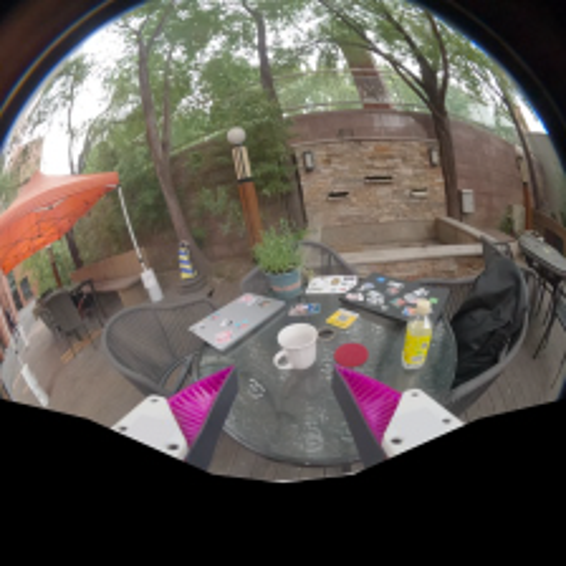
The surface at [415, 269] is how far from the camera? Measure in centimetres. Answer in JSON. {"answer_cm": 176.8}
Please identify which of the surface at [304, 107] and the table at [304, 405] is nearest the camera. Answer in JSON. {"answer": "table at [304, 405]"}
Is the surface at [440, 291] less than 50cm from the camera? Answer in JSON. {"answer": false}
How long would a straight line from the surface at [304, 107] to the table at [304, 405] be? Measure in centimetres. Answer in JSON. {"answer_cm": 377.9}
